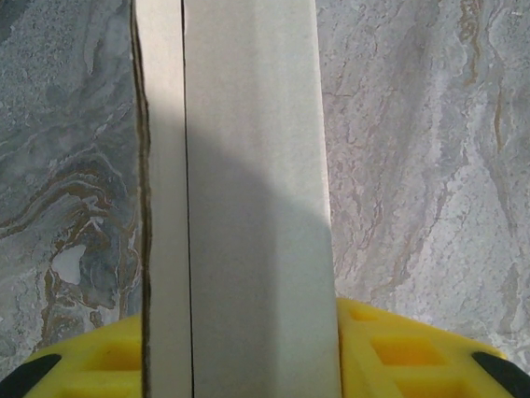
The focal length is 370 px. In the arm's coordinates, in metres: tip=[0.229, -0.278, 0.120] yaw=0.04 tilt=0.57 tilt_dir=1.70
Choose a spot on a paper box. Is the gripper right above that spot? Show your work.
Paper box: at (254, 143)
Going straight down, the gripper lands at: (263, 318)
Gap right in the image ≈ 0.000 m
Gap up in the image ≈ 0.039 m
Image right, in the arm's axes = (cos(yaw), sin(yaw)) = (cos(0.04), sin(0.04)) = (0.999, 0.040)
Image up, in the arm's axes = (-sin(yaw), cos(yaw)) = (-0.040, 0.999)
Move = gap right · image right + gap up · image up = 0.000 · (0.999, 0.040) + 0.039 · (-0.040, 0.999) = (-0.002, 0.039) m
Goal = tip + move = (0.229, -0.278) + (-0.002, 0.039) = (0.227, -0.239) m
Distance to move = √((-0.002)² + 0.039²) = 0.039 m
Lined up (within 0.02 m)? 0.039 ≥ 0.02, so no
